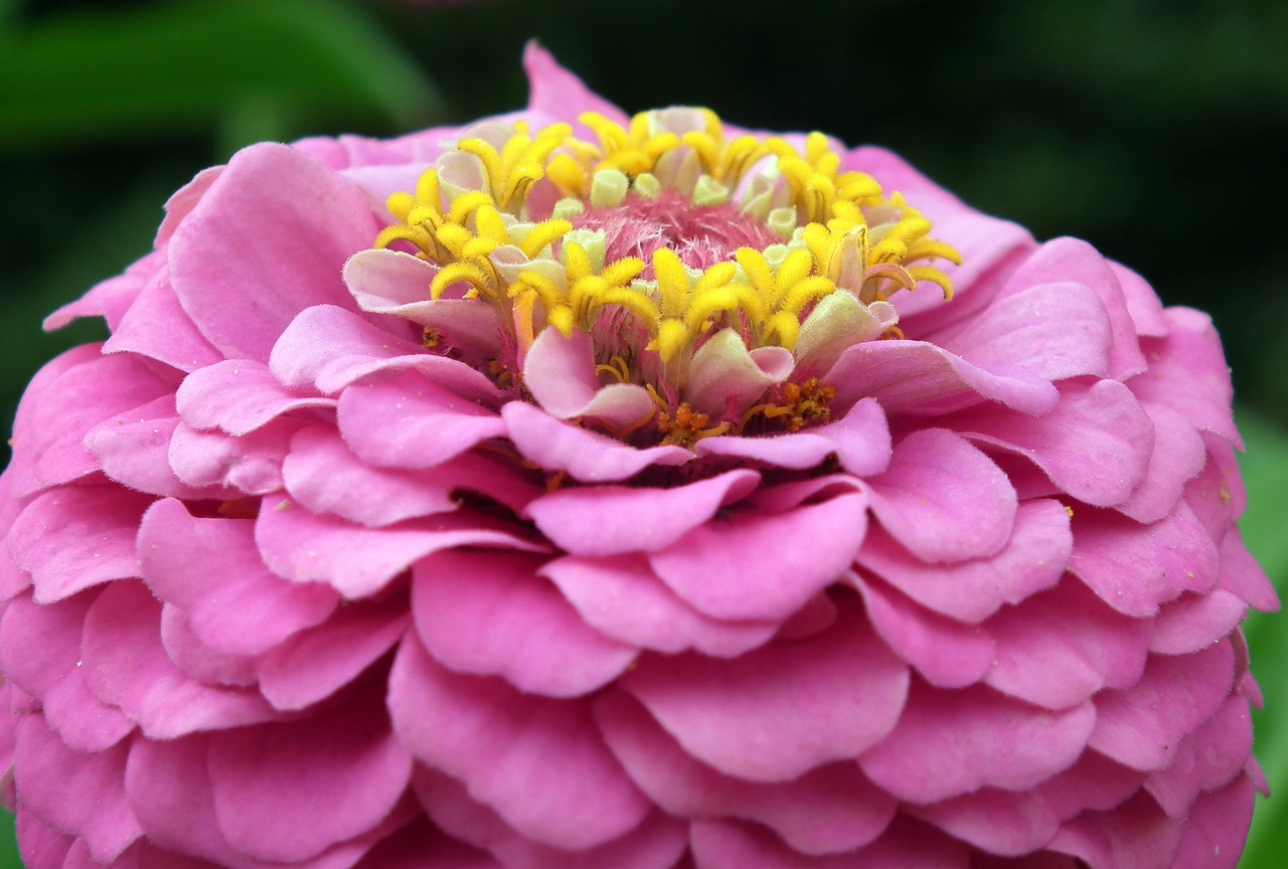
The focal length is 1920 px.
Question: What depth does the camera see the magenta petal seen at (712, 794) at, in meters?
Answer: 0.084 m

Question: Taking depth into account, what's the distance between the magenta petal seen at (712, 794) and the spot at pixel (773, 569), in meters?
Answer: 0.010 m

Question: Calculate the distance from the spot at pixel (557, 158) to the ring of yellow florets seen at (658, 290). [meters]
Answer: 0.017 m

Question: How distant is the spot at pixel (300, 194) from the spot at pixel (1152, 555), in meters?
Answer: 0.048 m

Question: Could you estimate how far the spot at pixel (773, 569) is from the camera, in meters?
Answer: 0.084 m

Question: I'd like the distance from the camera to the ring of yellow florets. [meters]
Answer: 0.101 m

